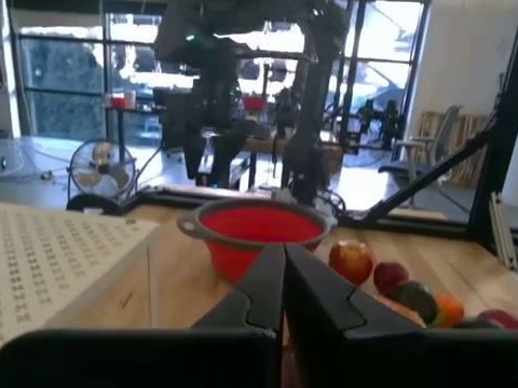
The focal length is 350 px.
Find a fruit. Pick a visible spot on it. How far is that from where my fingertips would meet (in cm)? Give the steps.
Where the fingertips would meet: pixel (288, 258), depth ≈ 11.0 cm
Fruit: pixel (351, 262), depth ≈ 49.9 cm
Forward = object depth - fingertip depth = 49.9 - 11.0 = 38.9 cm
Right of the fingertips ≈ 12.6 cm
Down from the fingertips ≈ 7.4 cm
Straight-line distance = √(forward² + right² + down²) = √(38.9² + 12.6² + 7.4²) = 41.6 cm
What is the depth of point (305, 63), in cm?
69.4
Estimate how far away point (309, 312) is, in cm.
7.5
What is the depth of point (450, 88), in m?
3.540
